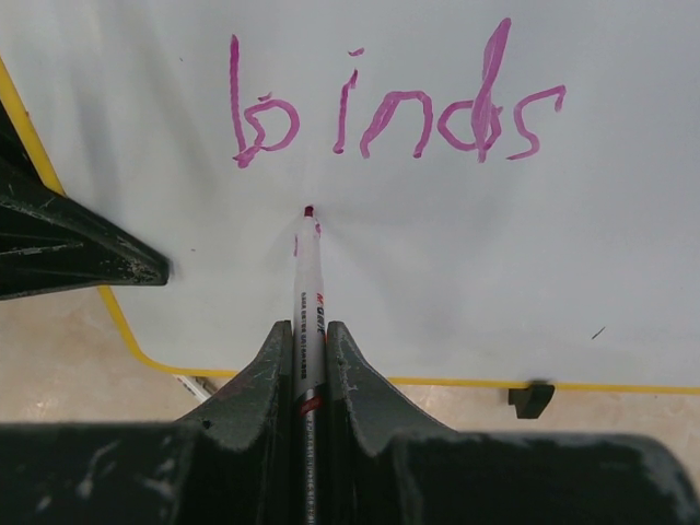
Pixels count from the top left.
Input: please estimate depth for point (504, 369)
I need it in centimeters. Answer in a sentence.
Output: Looking through the camera, point (504, 369) is about 26.9 cm away.
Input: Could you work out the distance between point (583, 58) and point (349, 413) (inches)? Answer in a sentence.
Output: In the real scene, point (583, 58) and point (349, 413) are separated by 5.1 in, point to point.
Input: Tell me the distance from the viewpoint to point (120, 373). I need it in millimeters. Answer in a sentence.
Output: The distance between the lens and point (120, 373) is 291 mm.
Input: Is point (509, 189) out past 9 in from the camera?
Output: No
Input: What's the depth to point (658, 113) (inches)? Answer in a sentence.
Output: In this image, the depth of point (658, 113) is roughly 6.2 in.
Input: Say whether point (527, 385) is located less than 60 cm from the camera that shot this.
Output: Yes
